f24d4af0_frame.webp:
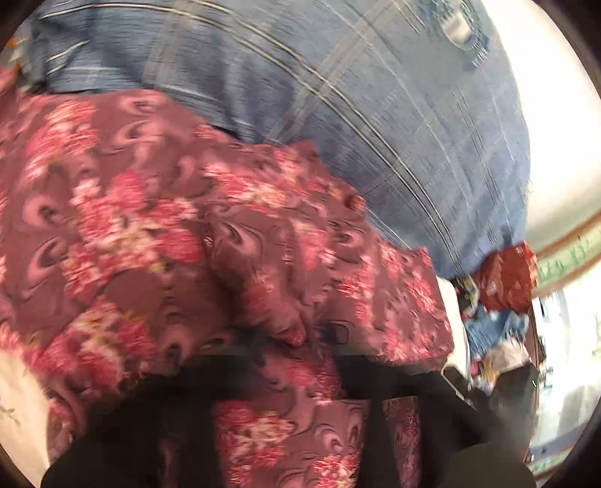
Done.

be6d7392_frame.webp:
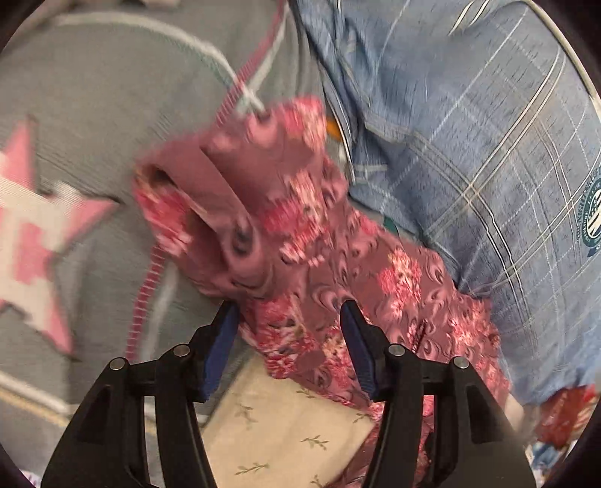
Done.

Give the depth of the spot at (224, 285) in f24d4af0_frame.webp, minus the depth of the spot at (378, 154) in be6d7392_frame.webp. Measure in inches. -4.7 inches
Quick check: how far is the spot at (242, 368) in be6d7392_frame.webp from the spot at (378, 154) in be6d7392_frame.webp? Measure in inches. roughly 9.8 inches
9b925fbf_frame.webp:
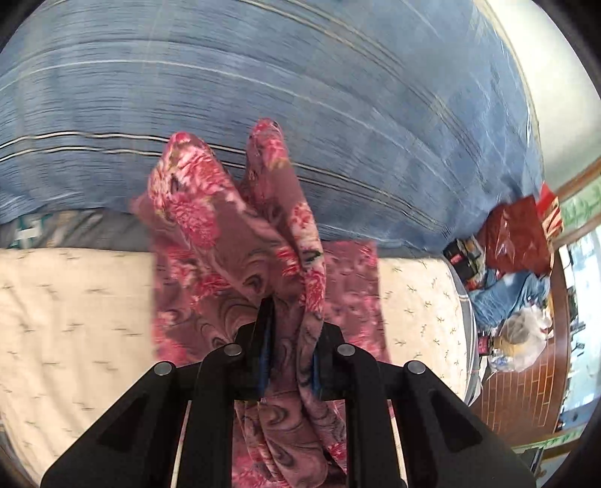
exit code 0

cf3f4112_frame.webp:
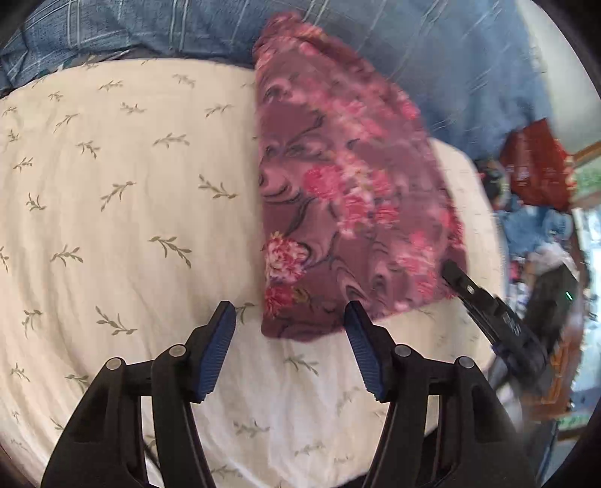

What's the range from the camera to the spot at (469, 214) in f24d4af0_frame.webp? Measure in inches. roughly 13.4 inches
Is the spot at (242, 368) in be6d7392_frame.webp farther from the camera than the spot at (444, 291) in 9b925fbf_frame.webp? no
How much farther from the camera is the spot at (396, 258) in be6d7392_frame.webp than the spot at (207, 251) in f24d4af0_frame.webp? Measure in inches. 3.0 inches
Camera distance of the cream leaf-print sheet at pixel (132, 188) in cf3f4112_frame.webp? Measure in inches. roughly 4.5 inches
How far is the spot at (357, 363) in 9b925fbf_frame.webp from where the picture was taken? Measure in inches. roughly 2.5 inches
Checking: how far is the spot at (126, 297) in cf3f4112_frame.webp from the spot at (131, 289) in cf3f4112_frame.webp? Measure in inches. roughly 0.2 inches
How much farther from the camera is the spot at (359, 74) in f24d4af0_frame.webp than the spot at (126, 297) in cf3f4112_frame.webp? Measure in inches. 3.4 inches
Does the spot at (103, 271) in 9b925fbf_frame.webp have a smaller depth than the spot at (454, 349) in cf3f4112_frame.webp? yes
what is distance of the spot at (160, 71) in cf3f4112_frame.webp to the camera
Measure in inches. roughly 5.6 inches
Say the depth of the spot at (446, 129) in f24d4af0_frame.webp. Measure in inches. roughly 9.3 inches
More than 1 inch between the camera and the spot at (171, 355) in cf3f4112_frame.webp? yes
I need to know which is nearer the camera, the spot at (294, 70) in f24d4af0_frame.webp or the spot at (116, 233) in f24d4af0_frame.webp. the spot at (116, 233) in f24d4af0_frame.webp
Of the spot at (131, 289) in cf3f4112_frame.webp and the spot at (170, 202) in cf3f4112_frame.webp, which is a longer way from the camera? the spot at (170, 202) in cf3f4112_frame.webp
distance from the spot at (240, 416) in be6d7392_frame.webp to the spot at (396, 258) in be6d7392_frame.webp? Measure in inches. roughly 7.0 inches
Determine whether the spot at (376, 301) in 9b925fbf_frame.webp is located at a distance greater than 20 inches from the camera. no
